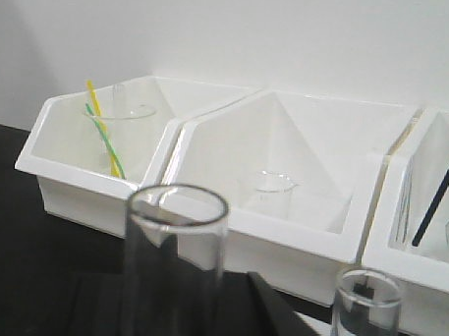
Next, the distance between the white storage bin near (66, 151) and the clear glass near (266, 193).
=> 8.2 inches
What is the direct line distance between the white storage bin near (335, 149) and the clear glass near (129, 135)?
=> 8.8 inches
